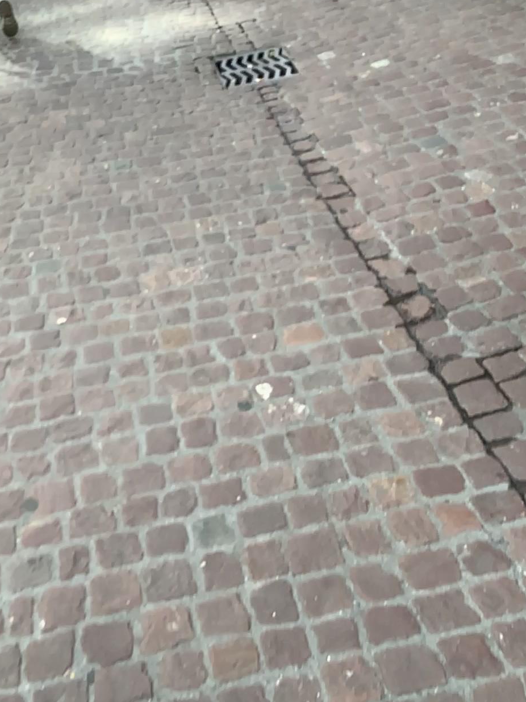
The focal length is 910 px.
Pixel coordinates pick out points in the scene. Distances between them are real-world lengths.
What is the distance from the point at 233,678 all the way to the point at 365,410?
2.55 ft

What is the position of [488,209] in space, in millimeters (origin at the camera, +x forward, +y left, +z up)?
(2919, -720, 452)

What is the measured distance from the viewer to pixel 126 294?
275cm

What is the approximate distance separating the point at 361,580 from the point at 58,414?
91 centimetres

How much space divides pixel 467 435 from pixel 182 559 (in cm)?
71

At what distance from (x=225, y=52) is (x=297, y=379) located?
110 inches

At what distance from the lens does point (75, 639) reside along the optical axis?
5.73 ft

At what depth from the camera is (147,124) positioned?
12.7ft

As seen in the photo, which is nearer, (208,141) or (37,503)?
(37,503)

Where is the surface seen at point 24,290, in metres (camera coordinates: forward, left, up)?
(2.81, 0.74, 0.19)

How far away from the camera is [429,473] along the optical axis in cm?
204

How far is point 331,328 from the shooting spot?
251 centimetres

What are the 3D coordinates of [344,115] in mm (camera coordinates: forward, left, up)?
(3723, -336, 969)

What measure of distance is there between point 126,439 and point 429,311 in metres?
0.91

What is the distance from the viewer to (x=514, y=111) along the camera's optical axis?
11.4 feet

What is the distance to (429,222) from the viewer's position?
292 centimetres

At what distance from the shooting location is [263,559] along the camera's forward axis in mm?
1879

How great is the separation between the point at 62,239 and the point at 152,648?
5.60 feet

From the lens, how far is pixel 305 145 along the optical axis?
354 centimetres
